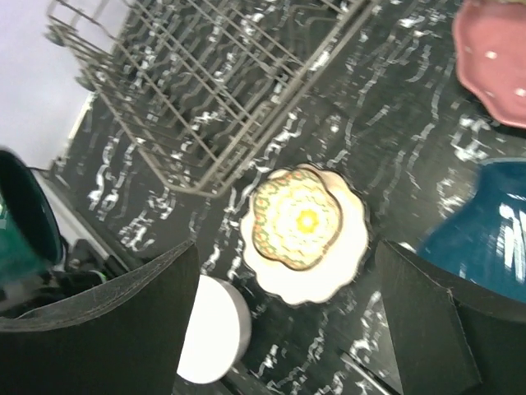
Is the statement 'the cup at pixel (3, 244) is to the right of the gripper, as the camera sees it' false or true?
false
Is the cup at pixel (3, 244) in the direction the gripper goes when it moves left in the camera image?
yes
